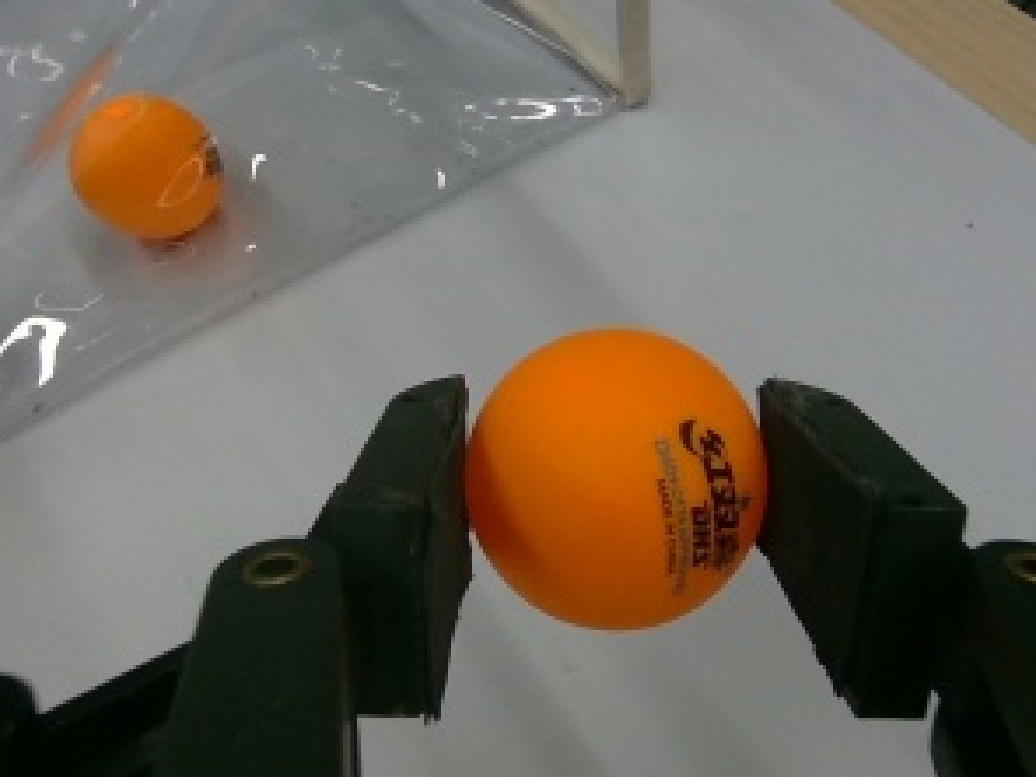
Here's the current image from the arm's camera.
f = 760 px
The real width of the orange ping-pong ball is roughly 1.3in.
